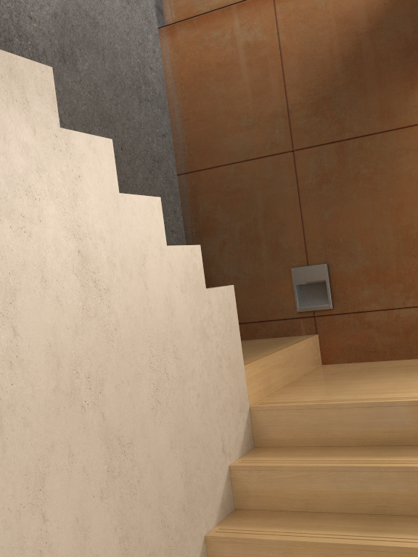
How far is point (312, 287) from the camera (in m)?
3.72
